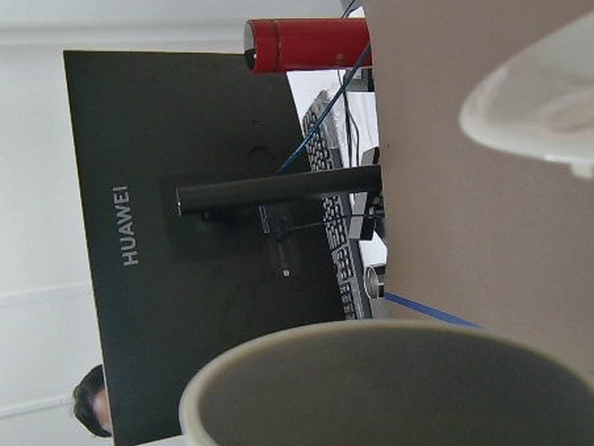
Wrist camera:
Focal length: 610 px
Relative to the camera, the spot at pixel <254, 305> sits at a depth of 80.3 cm.
The distance from the spot at pixel <494, 171> to the spot at pixel <125, 105> is 53.8 cm.
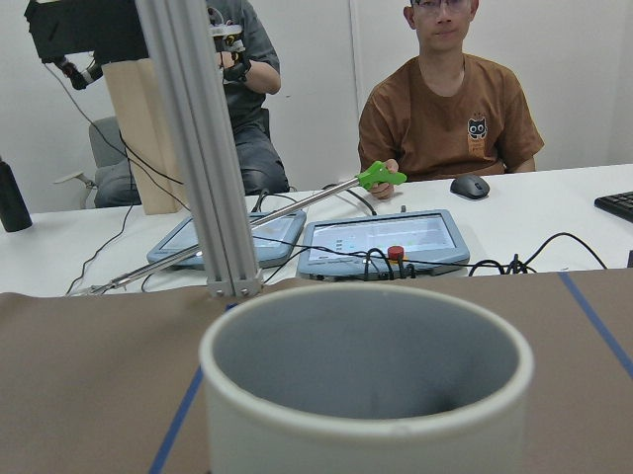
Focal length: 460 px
Relative to the camera, the spot at pixel <606, 197> sits at a depth of 95.4 cm.
The distance from the spot at pixel <606, 197> to the spot at pixel <434, 177> is 51.3 cm.
